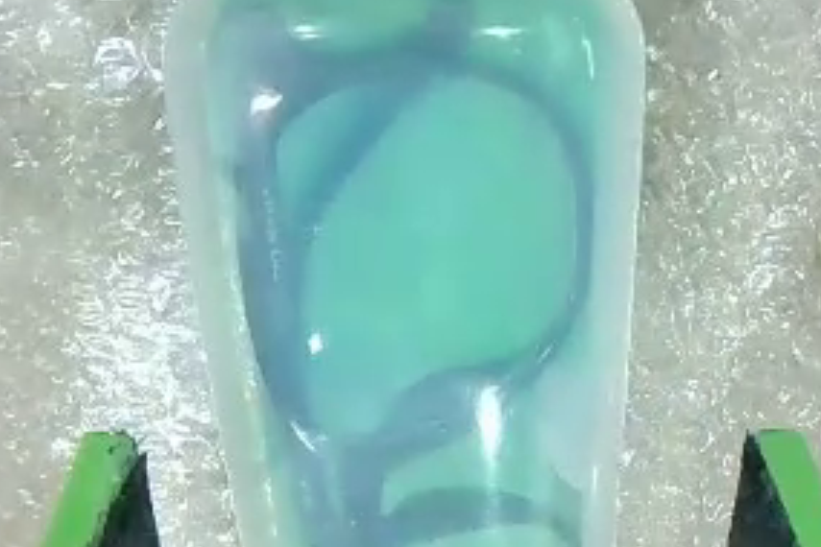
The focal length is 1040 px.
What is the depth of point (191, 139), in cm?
13.4
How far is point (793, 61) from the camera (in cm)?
14.2
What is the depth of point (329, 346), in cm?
13.9
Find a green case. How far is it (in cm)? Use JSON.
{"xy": [413, 352], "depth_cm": 13.9}
